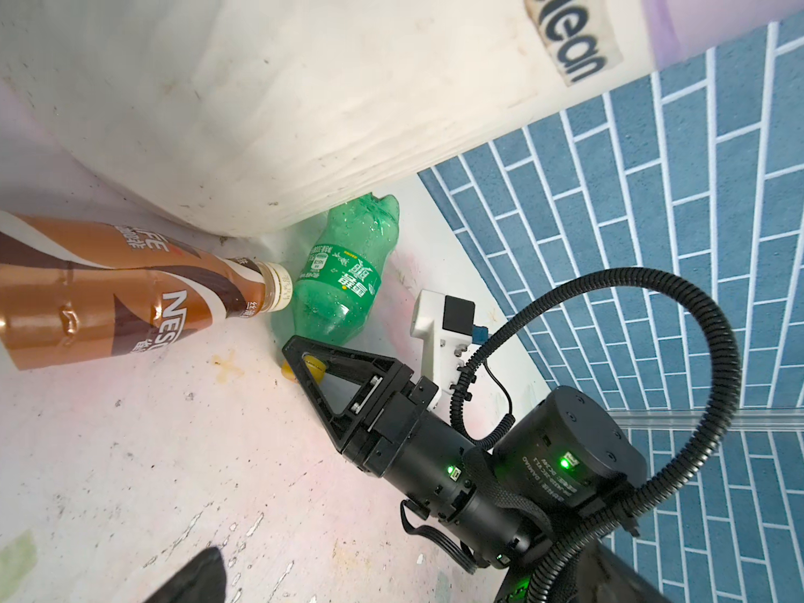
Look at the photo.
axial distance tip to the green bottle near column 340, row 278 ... 19.9 cm
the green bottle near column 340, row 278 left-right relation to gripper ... Left
